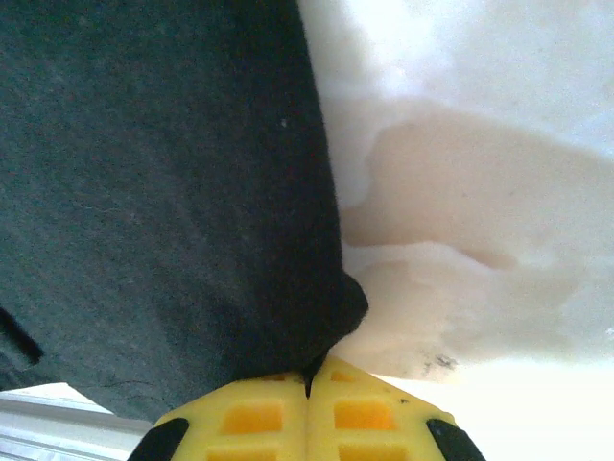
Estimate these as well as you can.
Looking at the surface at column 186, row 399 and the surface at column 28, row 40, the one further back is the surface at column 186, row 399.
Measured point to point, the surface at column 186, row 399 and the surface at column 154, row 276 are 5 cm apart.
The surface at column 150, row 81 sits 6 cm from the camera.
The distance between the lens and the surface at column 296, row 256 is 7 cm.
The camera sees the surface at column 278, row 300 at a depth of 8 cm.
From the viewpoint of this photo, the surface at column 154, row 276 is 9 cm away.
